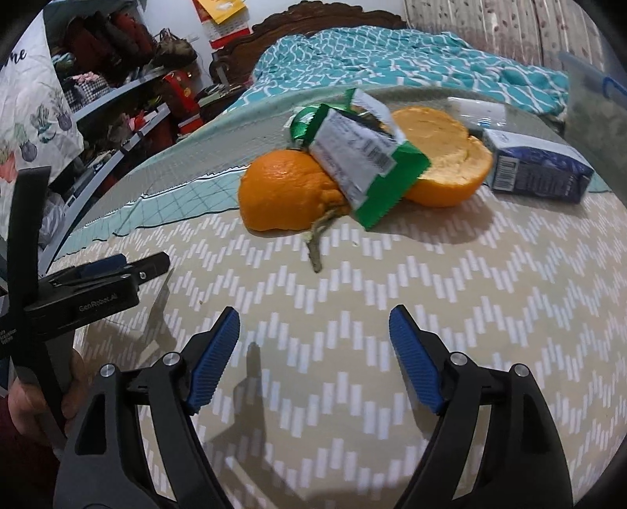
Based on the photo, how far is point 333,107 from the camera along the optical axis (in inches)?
6.00

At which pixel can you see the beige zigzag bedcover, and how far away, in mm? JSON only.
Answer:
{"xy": [431, 294], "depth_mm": 124}

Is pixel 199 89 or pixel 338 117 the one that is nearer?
pixel 338 117

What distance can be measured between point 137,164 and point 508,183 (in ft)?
5.550

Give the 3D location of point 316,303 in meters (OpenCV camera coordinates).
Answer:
(0.002, 0.029, 0.139)

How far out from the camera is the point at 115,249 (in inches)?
9.70

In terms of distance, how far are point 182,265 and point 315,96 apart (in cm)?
42.3

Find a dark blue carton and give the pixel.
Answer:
[537,170]

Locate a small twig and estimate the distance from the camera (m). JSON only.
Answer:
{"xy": [314, 252], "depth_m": 0.163}

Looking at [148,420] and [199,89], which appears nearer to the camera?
[148,420]

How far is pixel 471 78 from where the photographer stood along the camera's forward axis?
0.437 m

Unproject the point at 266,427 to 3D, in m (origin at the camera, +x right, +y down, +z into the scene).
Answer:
(-0.024, 0.089, 0.098)

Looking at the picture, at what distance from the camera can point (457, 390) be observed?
55 millimetres

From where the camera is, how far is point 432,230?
0.152 meters

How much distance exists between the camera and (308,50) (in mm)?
1290

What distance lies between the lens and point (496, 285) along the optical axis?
0.114 m

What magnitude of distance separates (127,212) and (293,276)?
0.340m

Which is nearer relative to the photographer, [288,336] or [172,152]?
[288,336]

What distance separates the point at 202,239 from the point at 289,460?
187 mm

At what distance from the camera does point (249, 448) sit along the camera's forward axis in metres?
0.091
